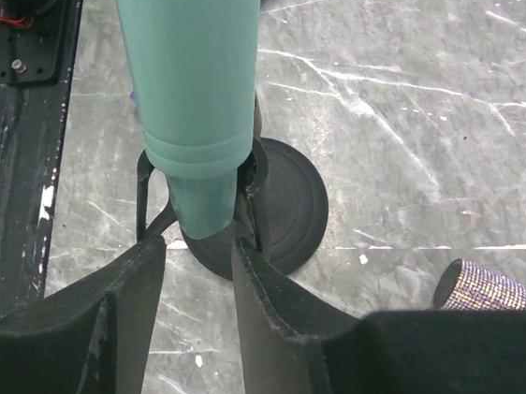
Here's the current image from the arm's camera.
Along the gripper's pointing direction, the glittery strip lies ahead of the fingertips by 32 mm.
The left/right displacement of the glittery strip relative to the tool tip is 174 mm to the right.
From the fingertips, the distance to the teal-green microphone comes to 87 mm.
